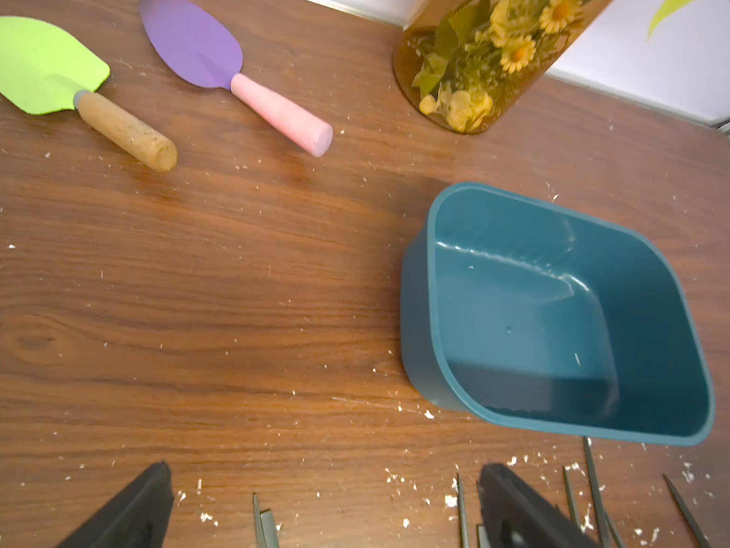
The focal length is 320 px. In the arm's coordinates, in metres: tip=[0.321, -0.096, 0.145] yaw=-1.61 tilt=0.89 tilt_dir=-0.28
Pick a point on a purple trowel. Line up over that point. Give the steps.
Purple trowel: at (197, 48)
Spot straight below the gripper: (266, 446)
Offset right in the image ≈ -0.084 m
Offset up in the image ≈ 0.310 m
Image right, in the arm's axes = (cos(yaw), sin(yaw)) = (cos(-1.61), sin(-1.61)) = (-0.039, -0.999)
Image up, in the arm's axes = (-sin(yaw), cos(yaw)) = (0.999, -0.039)
Move = offset right · image right + offset up · image up = -0.084 · (-0.039, -0.999) + 0.310 · (0.999, -0.039) = (0.313, 0.072) m
Goal = tip + move = (0.321, -0.096) + (0.313, 0.072) = (0.634, -0.024) m
Length of the move = √(0.313² + 0.072²) = 0.321 m
Lined up before the move (within 0.02 m)? 0.321 ≥ 0.02, so no
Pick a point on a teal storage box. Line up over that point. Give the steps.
Teal storage box: at (548, 329)
Spot straight below the gripper: (266, 446)
Offset right in the image ≈ 0.256 m
Offset up in the image ≈ 0.090 m
Image right, in the arm's axes = (cos(yaw), sin(yaw)) = (cos(-1.61), sin(-1.61)) = (-0.039, -0.999)
Image up, in the arm's axes = (-sin(yaw), cos(yaw)) = (0.999, -0.039)
Move = offset right · image right + offset up · image up = 0.256 · (-0.039, -0.999) + 0.090 · (0.999, -0.039) = (0.080, -0.259) m
Goal = tip + move = (0.321, -0.096) + (0.080, -0.259) = (0.401, -0.355) m
Length of the move = √(0.080² + (-0.259)²) = 0.271 m
Lined up before the move (within 0.02 m)? 0.271 ≥ 0.02, so no
